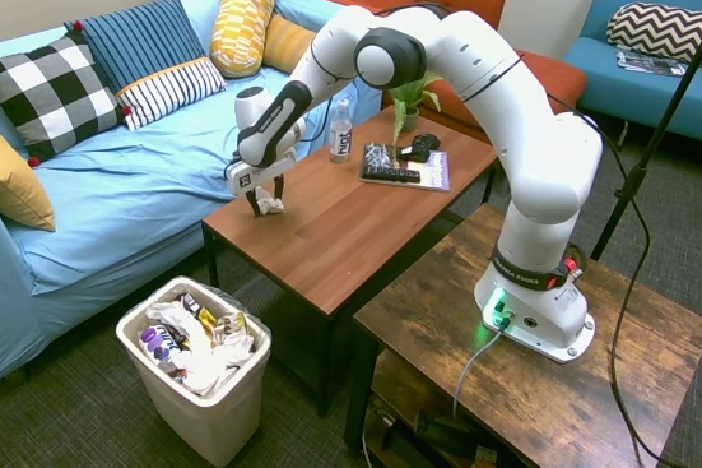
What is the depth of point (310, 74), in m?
0.971
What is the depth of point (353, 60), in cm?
92.5
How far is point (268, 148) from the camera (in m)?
1.067
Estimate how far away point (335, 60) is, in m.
0.932
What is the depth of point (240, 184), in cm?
125.2
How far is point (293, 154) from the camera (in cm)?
132.1
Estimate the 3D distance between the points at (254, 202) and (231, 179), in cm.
11.2
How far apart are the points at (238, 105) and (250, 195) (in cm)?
25.4
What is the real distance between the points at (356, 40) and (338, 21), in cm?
5.1
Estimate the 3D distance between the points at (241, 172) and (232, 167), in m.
0.025
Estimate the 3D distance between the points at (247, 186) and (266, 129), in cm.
26.6
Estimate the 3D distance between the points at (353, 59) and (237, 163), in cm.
44.8
